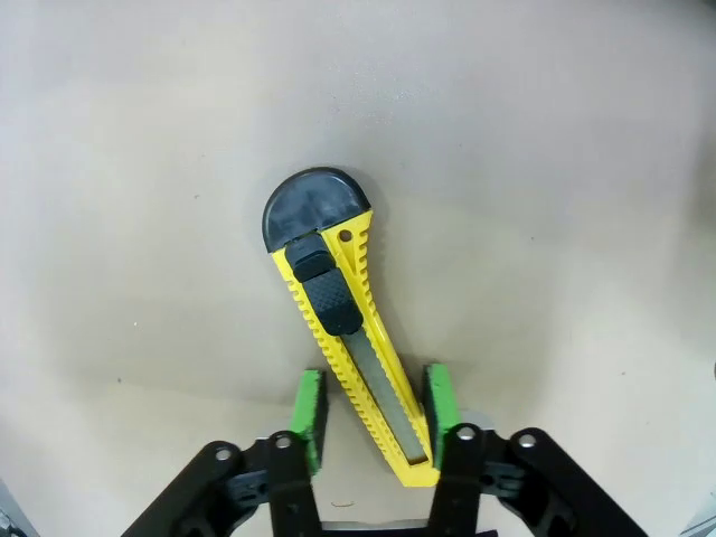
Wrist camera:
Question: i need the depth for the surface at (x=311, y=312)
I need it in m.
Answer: Close to 0.140 metres.

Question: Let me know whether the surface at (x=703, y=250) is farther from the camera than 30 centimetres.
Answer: No.

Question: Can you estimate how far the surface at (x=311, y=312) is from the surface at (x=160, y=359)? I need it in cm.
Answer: Best guess: 7.6 centimetres.

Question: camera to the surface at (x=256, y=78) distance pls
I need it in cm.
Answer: Approximately 12.3 centimetres.

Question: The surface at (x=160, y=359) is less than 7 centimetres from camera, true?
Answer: No.

